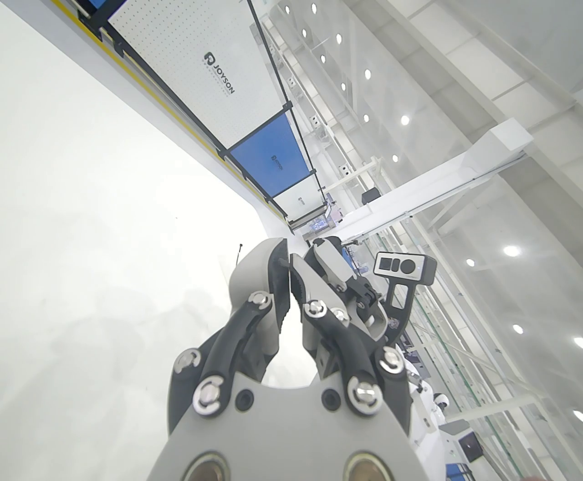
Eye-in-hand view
Operator: Tell me how far into the scene point [440, 28] sits, measured from the camera. A rough figure will do.
Robot: 8ft
Operator: Can you measure point [440, 28] to point [417, 145]? A rough figure will do.
Robot: 5ft
Operator: From the camera's point of view, which is nearer: point [434, 242] or point [419, 153]?
Robot: point [419, 153]
Operator: Camera-to-point [505, 68] range? A rough figure will do.
Robot: 7ft
Operator: What distance separates point [389, 77] from the camera? A rough figure will do.
Robot: 11ft
Operator: How far apart are point [434, 242] and point [419, 153] in real space, point to point? A rough figure will do.
Robot: 6ft
Operator: From the camera's point of view, how much farther is point [417, 145] than point [249, 140]? A rough figure will do.
Robot: 4ft
Operator: what's the real distance point [505, 68] to point [389, 77]
A rough figure will do.
Robot: 6ft
